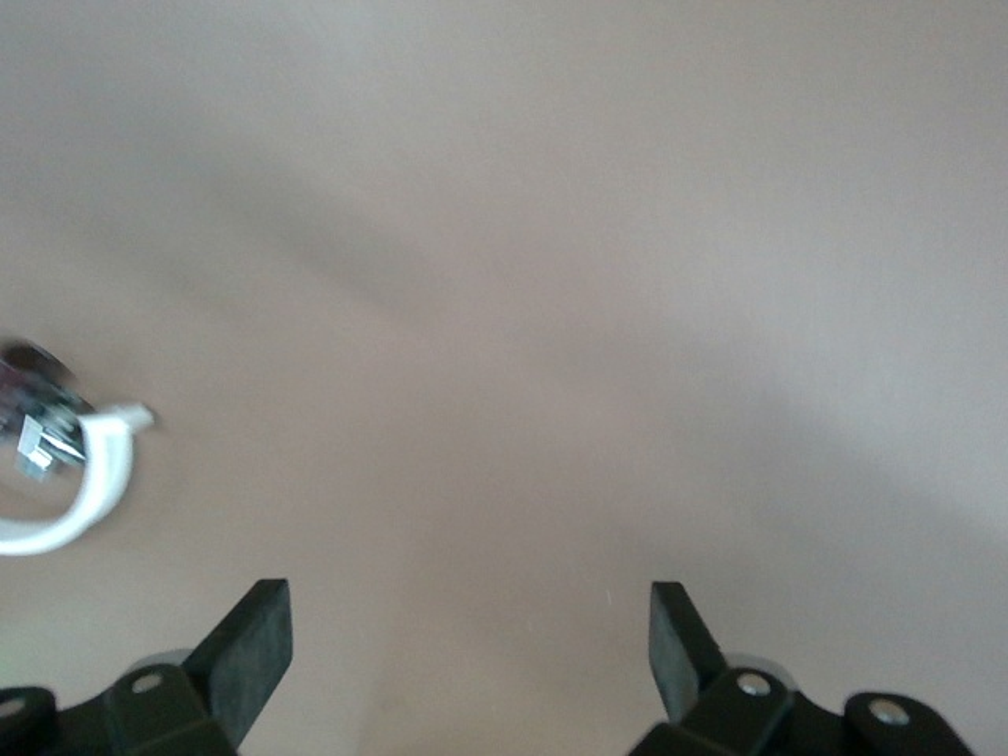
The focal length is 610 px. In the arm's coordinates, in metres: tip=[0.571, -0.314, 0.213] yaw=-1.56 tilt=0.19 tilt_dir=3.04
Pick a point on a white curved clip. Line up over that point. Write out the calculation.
White curved clip: at (111, 429)
Going straight down, the gripper lands at: (499, 391)
Offset right in the picture ~ -0.234 m
Offset up in the picture ~ -0.014 m
Picture right, in the arm's axes = (cos(yaw), sin(yaw)) = (cos(-1.56), sin(-1.56)) = (0.011, -1.000)
Picture up, in the arm's axes = (-sin(yaw), cos(yaw)) = (1.000, 0.011)
Move = offset right * picture right + offset up * picture up = -0.234 * (0.011, -1.000) + (-0.014) * (1.000, 0.011) = (-0.017, 0.234) m
Target = tip + move = (0.571, -0.314) + (-0.017, 0.234) = (0.554, -0.080) m
Length of the move = sqrt((-0.017)**2 + 0.234**2) = 0.235 m
Lined up before the move (within 0.02 m)? 0.235 >= 0.02, so no
